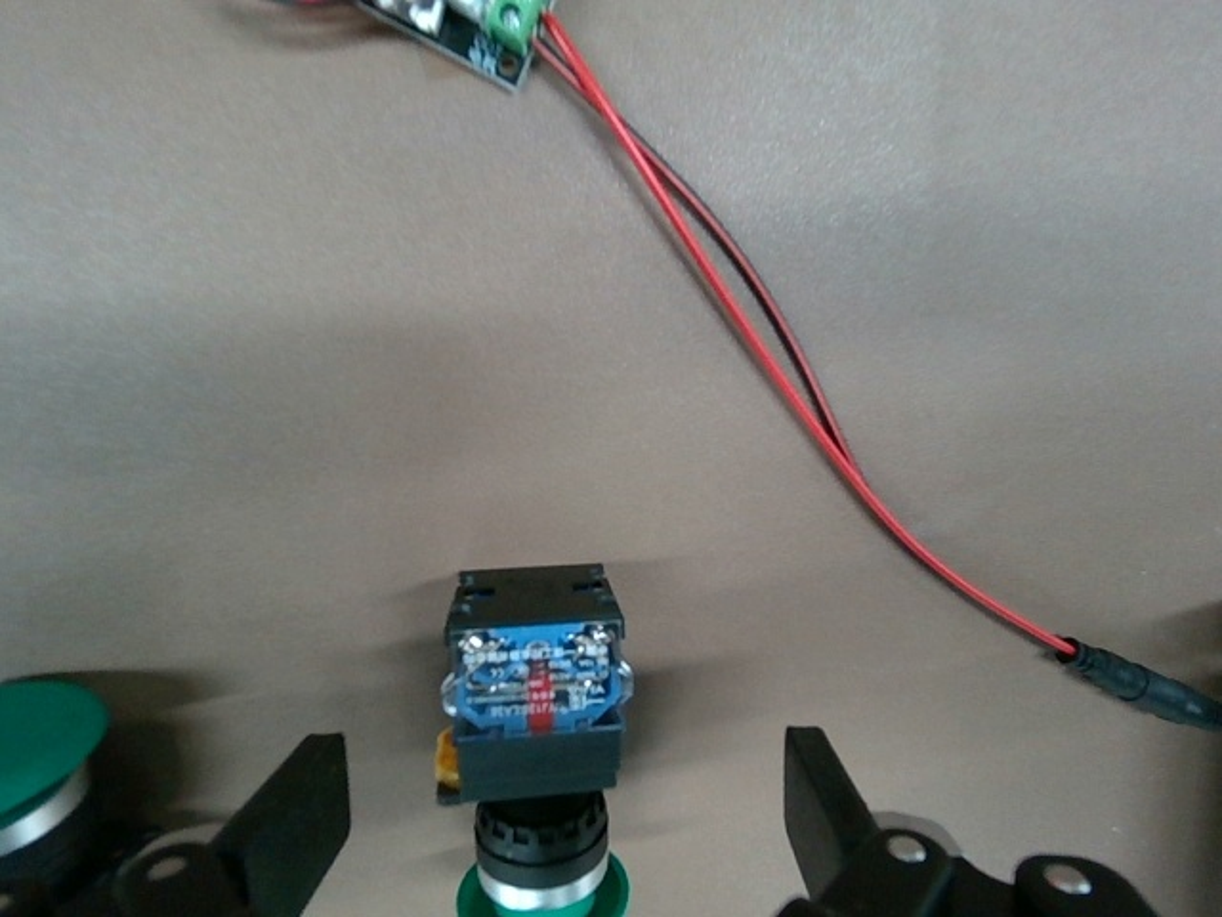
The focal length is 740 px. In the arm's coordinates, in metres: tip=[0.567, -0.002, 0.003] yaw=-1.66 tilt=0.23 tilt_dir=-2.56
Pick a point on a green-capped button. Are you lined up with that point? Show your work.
Green-capped button: pixel (537, 698)
Spot straight below the gripper: (570, 746)
Error right in the image: about -0.007 m
Error up in the image: about 0.021 m
Image right, in the arm's axes = (cos(yaw), sin(yaw)) = (cos(-1.66), sin(-1.66)) = (-0.089, -0.996)
Image up, in the arm's axes = (-sin(yaw), cos(yaw)) = (0.996, -0.089)
Move = error right * image right + error up * image up = -0.007 * (-0.089, -0.996) + 0.021 * (0.996, -0.089) = (0.022, 0.005) m
New position = tip + move = (0.567, -0.002) + (0.022, 0.005) = (0.589, 0.003) m
Distance to move = sqrt(0.022^2 + 0.005^2) = 0.023 m
Lined up (within 0.02 m)? 0.023 >= 0.02, so no
